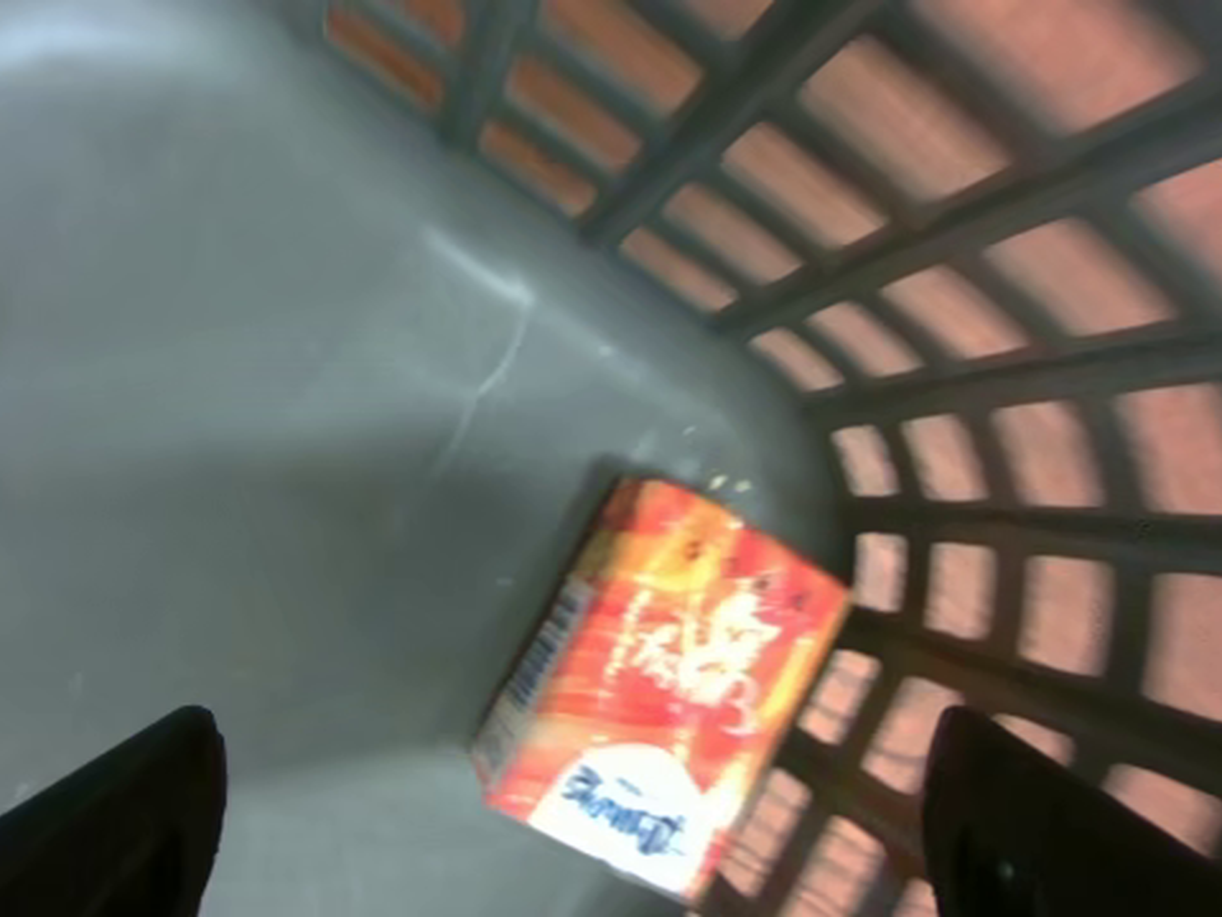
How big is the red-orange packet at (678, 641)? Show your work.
Real span ≈ 7.4 cm
Endpoints: (573, 846), (740, 522)
Span in pixels = √((740 - 573)² + (846 - 522)²) = 365 px
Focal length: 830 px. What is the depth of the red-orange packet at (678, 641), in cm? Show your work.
Distance from the camera = focal length · real span / span in pixels = 830 · 7.4 / 365 = 16.8 cm
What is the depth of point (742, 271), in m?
0.159
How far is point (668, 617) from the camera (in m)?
0.171
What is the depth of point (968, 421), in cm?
14.9
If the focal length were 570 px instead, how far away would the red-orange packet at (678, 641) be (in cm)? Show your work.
Distance from the camera = focal length · real span / span in pixels = 570 · 7.4 / 365 = 11.6 cm
